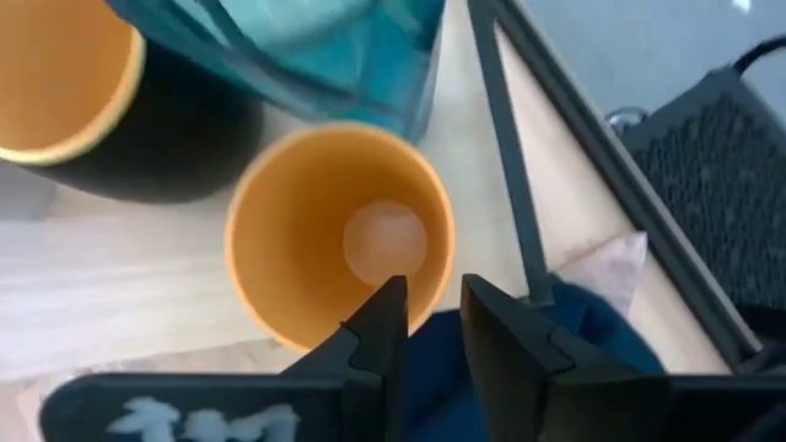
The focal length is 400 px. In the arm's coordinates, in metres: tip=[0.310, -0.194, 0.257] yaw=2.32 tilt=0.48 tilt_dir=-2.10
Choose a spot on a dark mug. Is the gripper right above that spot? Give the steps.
Dark mug: at (124, 123)
Where the gripper would land: (446, 275)
Offset right in the image ~ -0.115 m
Offset up in the image ~ 0.060 m
Image right, in the arm's axes = (cos(yaw), sin(yaw)) = (cos(2.32), sin(2.32)) = (-0.681, 0.732)
Image up, in the arm's axes = (-sin(yaw), cos(yaw)) = (-0.732, -0.681)
Move = offset right * image right + offset up * image up = -0.115 * (-0.681, 0.732) + 0.060 * (-0.732, -0.681) = (0.034, -0.125) m
Goal = tip + move = (0.310, -0.194) + (0.034, -0.125) = (0.344, -0.319) m
Length of the move = sqrt(0.034**2 + (-0.125)**2) = 0.130 m
Lined up (within 0.02 m)? 0.130 >= 0.02, so no
